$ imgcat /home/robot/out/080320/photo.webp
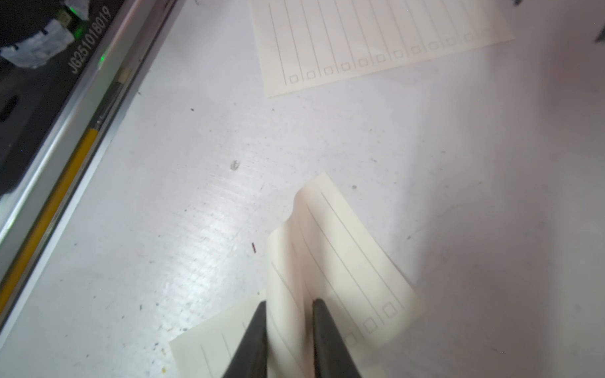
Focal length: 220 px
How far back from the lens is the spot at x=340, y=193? 113 mm
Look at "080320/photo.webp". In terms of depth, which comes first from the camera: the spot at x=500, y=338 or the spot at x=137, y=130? The spot at x=500, y=338
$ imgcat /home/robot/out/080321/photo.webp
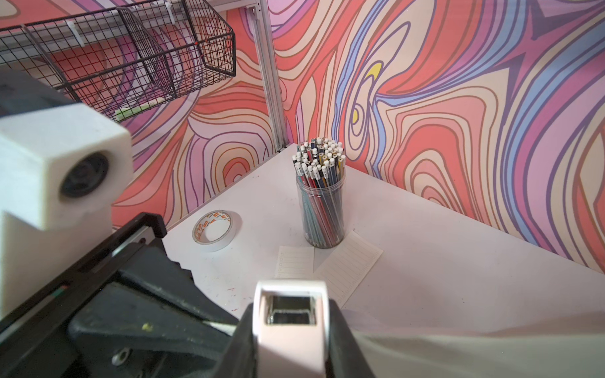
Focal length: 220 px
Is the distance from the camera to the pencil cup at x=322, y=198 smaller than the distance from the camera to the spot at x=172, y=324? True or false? False
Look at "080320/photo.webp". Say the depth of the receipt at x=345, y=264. 105 mm
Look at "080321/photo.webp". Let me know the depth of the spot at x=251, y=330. 76 mm
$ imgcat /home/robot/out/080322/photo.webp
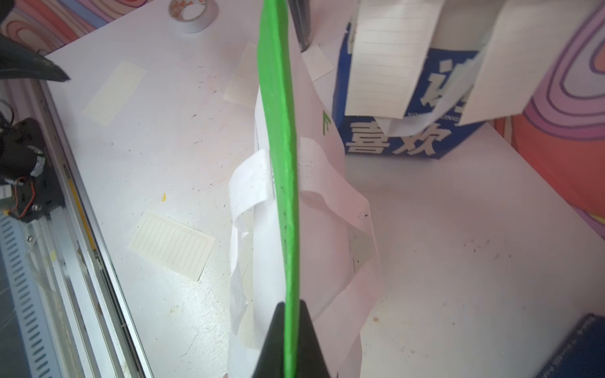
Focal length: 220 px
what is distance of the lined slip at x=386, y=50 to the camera 230 mm
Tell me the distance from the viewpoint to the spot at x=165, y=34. 490 mm
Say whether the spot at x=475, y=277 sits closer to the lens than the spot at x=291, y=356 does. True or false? False
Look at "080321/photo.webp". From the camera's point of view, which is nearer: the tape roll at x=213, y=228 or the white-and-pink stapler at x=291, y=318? The white-and-pink stapler
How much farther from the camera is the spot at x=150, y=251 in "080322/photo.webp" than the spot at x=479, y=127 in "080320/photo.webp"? 251 mm
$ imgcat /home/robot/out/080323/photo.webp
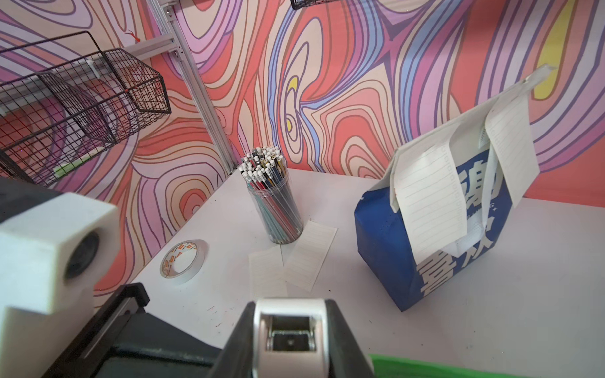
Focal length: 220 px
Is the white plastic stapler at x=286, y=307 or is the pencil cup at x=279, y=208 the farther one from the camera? The pencil cup
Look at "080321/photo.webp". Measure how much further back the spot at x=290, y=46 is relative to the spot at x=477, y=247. 142 mm
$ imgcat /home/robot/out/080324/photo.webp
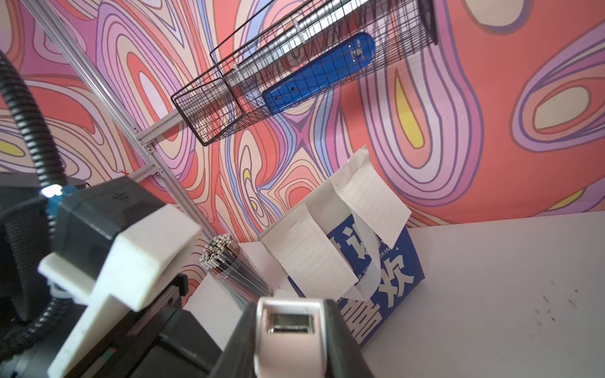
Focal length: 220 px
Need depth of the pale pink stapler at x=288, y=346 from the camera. 75 mm
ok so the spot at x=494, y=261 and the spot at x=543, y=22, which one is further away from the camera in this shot The spot at x=494, y=261
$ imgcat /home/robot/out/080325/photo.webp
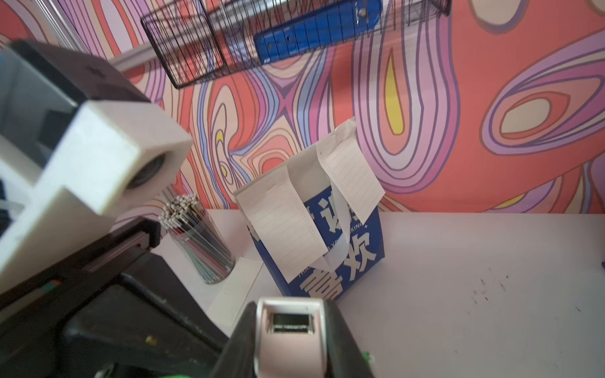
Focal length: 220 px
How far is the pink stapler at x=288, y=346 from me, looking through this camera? 80 mm
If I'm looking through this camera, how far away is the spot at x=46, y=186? 67 mm
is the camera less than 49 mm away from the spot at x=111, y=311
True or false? False
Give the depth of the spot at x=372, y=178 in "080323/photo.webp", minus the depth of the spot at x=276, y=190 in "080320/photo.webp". 471 mm
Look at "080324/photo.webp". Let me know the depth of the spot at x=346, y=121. 489 mm
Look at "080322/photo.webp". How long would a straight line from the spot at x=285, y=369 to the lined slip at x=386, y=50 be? 262 mm
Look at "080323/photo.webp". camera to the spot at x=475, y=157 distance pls 271 mm
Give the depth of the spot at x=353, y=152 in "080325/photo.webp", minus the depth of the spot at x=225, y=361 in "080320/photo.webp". 238 mm
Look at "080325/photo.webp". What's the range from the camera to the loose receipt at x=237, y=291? 473 mm
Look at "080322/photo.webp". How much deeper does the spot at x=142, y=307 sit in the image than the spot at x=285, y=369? 287 mm
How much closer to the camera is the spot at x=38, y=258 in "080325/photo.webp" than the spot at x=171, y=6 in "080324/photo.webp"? 380 mm
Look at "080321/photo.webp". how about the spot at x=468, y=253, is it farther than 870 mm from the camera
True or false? False
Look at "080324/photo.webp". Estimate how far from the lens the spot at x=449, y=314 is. 368 mm
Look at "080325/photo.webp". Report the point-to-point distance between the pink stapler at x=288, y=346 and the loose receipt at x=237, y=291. 442 mm
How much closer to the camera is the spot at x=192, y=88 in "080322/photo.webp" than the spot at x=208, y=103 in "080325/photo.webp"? 108 mm
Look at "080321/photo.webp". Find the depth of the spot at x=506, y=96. 355 mm
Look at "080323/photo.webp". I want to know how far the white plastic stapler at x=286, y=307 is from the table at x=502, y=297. 408 mm
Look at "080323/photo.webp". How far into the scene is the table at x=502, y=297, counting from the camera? 342 mm
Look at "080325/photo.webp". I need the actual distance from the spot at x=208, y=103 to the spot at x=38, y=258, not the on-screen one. 549 mm
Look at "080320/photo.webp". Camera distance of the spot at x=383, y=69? 128 mm
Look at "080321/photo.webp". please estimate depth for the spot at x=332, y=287 389 mm
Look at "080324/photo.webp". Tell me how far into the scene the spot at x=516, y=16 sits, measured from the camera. 324 mm
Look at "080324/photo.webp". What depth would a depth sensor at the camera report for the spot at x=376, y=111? 458 mm
